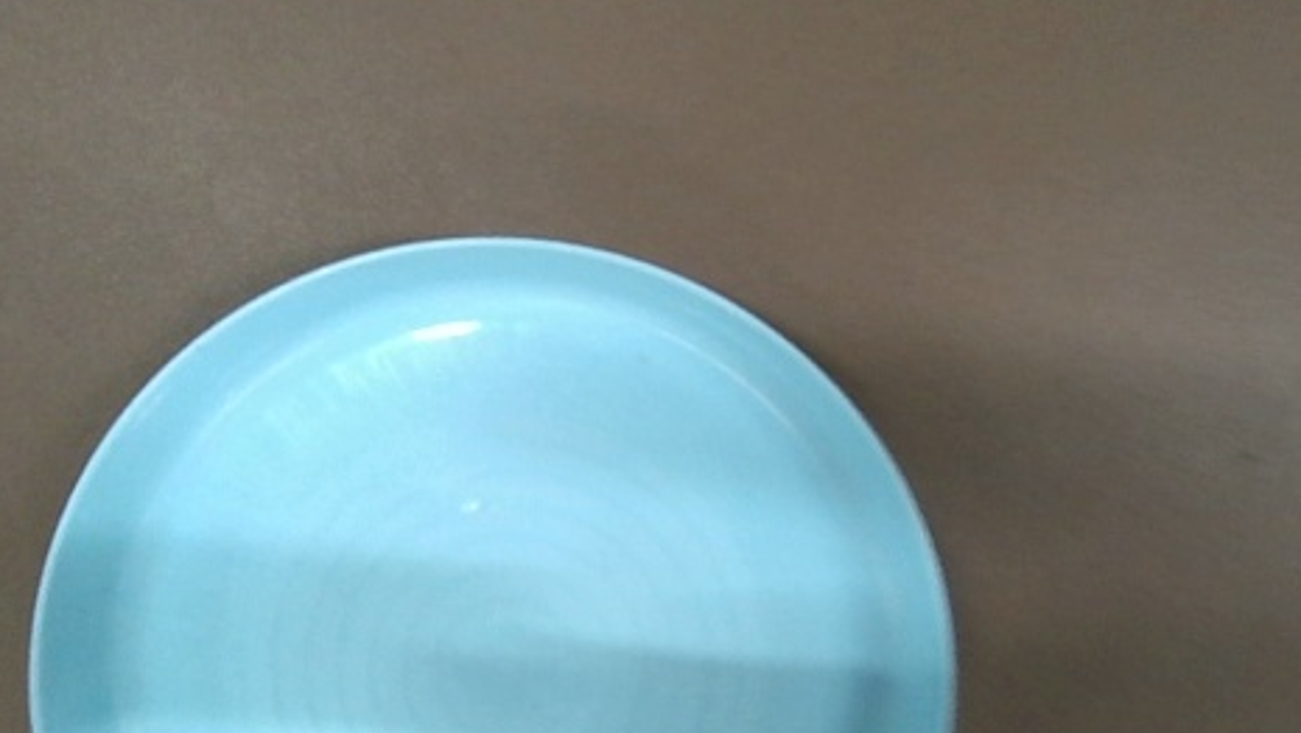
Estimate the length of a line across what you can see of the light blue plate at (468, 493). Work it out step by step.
Physical span ≈ 17.2 cm
Edge pixels: (36, 617), (900, 475)
Span in pixels = √((900 − 36)² + (617 − 475)²) = 876 px
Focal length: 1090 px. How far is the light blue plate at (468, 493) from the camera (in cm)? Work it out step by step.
Depth = focal length × physical span ÷ span in pixels = 1090 × 17.2 ÷ 876 = 21.4 cm
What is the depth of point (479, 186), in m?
0.224
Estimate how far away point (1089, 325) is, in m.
0.236
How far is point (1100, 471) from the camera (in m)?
0.240
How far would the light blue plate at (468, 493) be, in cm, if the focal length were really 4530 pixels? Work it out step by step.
Depth = focal length × physical span ÷ span in pixels = 4530 × 17.2 ÷ 876 = 88.9 cm
